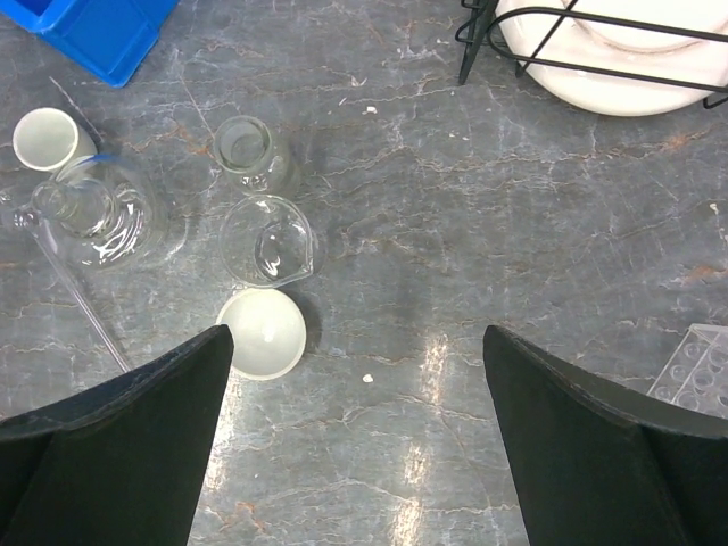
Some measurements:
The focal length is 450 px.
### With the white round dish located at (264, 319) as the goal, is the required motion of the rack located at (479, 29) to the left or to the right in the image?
Left.

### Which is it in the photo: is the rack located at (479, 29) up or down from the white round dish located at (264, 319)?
Up.

